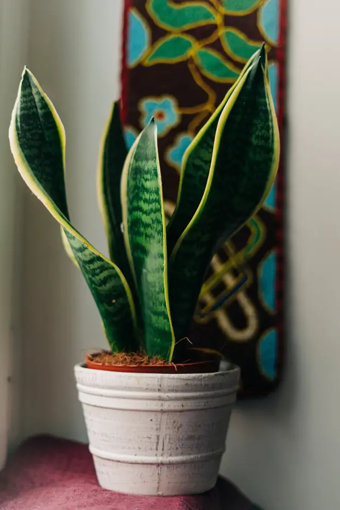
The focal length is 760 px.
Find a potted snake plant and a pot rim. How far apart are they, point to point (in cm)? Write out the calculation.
Potted snake plant: at (156, 279), depth ≈ 64.7 cm
Pot rim: at (171, 375), depth ≈ 64.6 cm
Difference in the image plane ≈ 8.3 cm
Depth difference = 64.7 - 64.6 = 0.1 cm
Total distance = √(difference in the image plane² + depth difference²) = √(8.3² + 0.1²) = 8.3 cm
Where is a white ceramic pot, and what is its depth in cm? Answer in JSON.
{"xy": [156, 428], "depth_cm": 64.7}
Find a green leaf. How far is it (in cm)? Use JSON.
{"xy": [226, 187], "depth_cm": 65.7}
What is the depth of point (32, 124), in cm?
66.3
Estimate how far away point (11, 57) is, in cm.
82.6
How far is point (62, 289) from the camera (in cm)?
86.2
